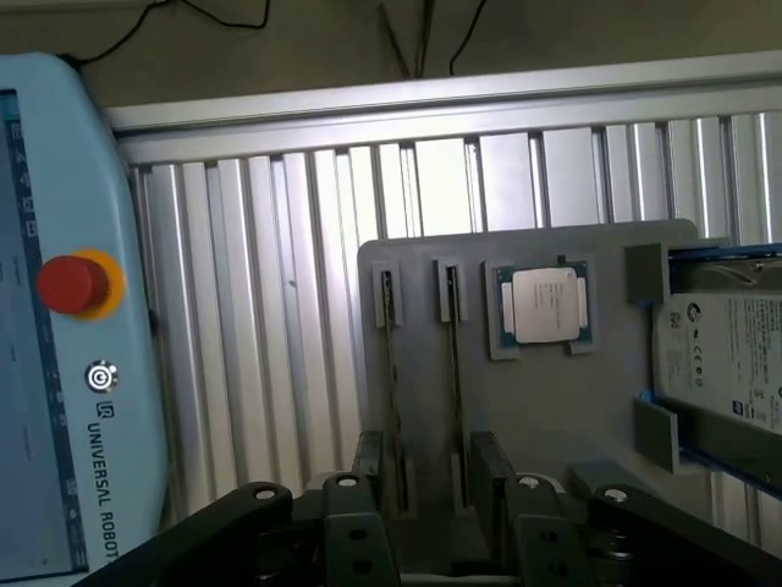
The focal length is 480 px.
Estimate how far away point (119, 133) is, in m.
0.296
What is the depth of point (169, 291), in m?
0.294
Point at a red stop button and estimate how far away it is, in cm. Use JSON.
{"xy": [71, 284], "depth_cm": 23.3}
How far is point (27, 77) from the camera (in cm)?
24.7
